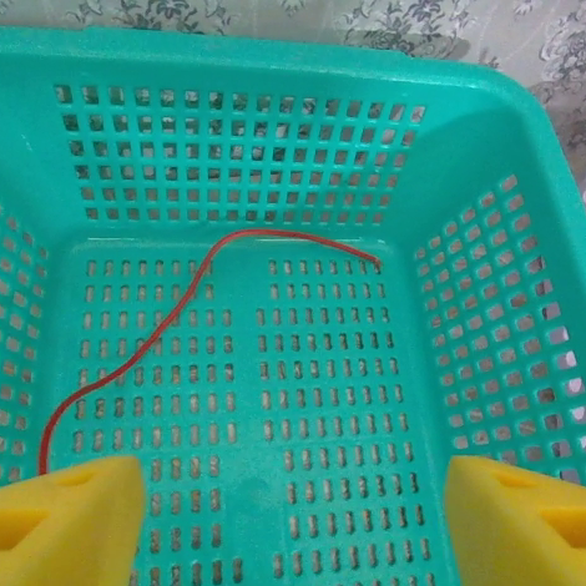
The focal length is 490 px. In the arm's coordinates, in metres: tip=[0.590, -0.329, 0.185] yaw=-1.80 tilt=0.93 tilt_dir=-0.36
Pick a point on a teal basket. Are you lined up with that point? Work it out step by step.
Teal basket: at (65, 168)
Where the gripper would land if lowered vertically: (236, 521)
Gap right in the image ≈ -0.093 m
Gap up in the image ≈ 0.148 m
Image right, in the arm's axes = (cos(yaw), sin(yaw)) = (cos(-1.80), sin(-1.80)) = (-0.227, -0.974)
Image up, in the arm's axes = (-sin(yaw), cos(yaw)) = (0.974, -0.227)
Move = gap right · image right + gap up · image up = -0.093 · (-0.227, -0.974) + 0.148 · (0.974, -0.227) = (0.165, 0.057) m
Target = tip + move = (0.590, -0.329) + (0.165, 0.057) = (0.755, -0.272) m
Length of the move = √(0.165² + 0.057²) = 0.175 m
Lined up (within 0.02 m)? 0.175 ≥ 0.02, so no
